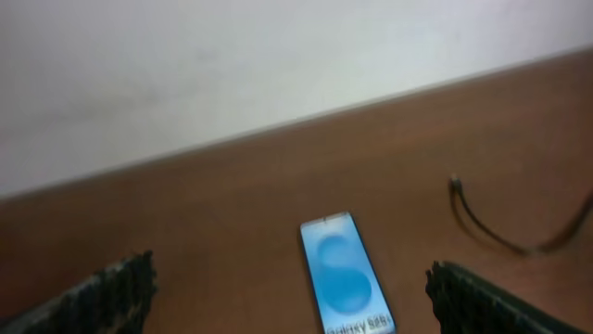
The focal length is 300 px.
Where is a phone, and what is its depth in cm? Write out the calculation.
Position in the image: (353, 306)
Edges: (313, 287), (373, 271)
Apparent size = sqrt((373 - 313)^2 + (287 - 271)^2) = 62 px
True size: about 7.3 cm
Depth = focal length * true size / apparent size = 300 * 7.3 / 62 = 35.3 cm
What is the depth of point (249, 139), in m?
0.602
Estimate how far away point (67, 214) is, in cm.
53.2
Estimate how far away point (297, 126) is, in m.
0.606
